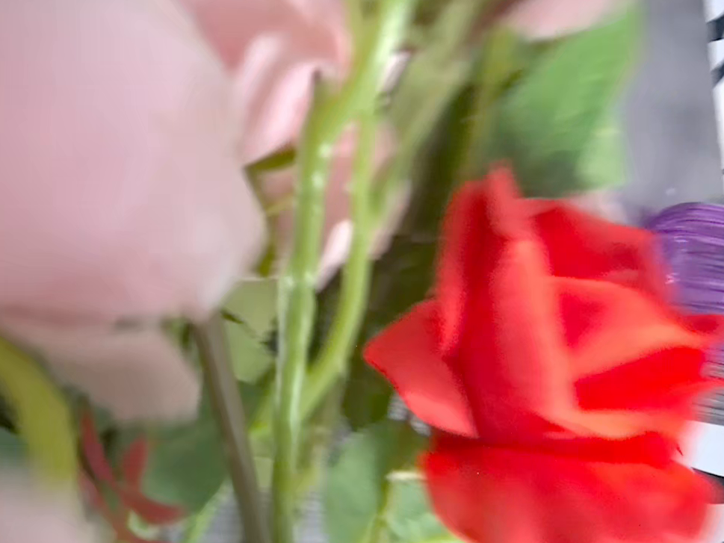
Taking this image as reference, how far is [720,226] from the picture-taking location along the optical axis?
0.387m

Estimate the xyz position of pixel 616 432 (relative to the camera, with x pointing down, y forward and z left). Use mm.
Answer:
(27, 93, -43)

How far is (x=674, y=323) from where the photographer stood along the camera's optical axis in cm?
10.3

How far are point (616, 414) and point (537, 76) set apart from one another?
0.222 ft

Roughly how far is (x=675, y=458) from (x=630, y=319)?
0.024 meters

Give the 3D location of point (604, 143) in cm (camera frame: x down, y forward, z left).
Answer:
(-3.0, 14.3, -6.0)

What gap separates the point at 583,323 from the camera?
0.100 meters

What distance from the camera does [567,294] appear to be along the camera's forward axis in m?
0.102

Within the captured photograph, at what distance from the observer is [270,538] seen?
3.68 inches

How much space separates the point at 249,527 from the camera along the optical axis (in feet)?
0.294

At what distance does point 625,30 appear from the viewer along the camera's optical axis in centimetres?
13.0

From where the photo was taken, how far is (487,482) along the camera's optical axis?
93 millimetres

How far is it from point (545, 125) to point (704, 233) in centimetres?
32.1

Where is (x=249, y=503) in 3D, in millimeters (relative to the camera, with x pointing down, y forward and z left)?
(42, 90, 22)

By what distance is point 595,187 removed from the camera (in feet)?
0.475
